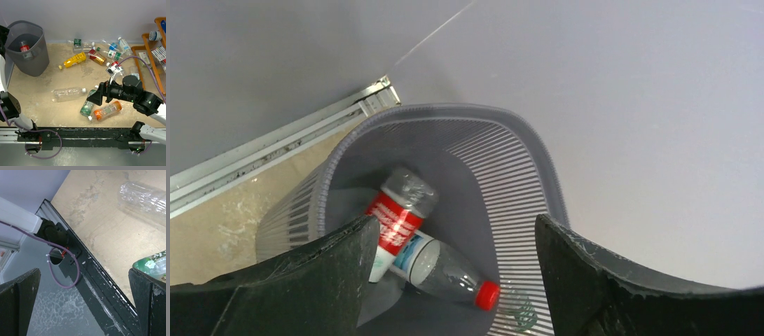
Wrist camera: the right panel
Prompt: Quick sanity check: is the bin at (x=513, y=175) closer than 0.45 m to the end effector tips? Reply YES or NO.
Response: YES

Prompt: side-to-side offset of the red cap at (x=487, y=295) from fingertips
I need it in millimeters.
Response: 27 mm to the right

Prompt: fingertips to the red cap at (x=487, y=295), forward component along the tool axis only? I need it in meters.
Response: About 0.046 m

